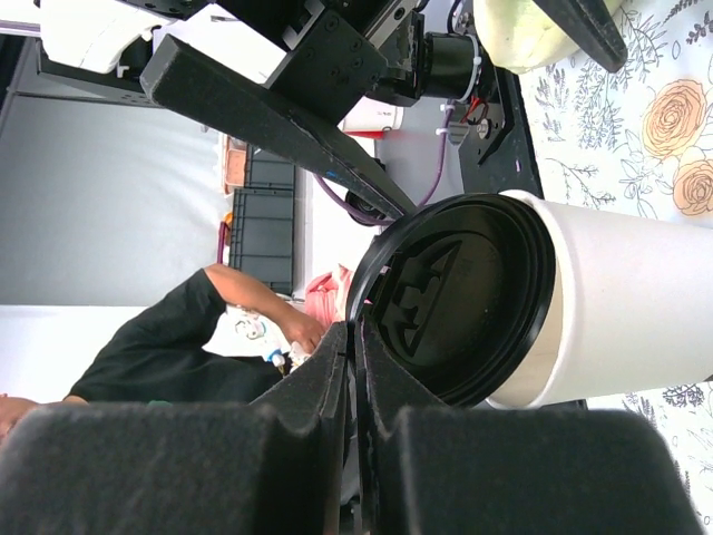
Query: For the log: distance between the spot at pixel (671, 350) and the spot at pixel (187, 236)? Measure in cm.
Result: Around 258.9 centimeters.
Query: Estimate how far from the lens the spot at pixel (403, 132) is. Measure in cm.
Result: Around 77.3 centimeters.
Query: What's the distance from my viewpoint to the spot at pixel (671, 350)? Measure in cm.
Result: 15.3 centimeters, roughly.
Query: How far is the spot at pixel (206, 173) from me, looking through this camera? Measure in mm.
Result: Looks like 2640 millimeters.
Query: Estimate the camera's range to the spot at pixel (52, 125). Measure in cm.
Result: Somewhere near 261.9 centimeters.
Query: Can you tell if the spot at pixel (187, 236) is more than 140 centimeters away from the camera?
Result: Yes.
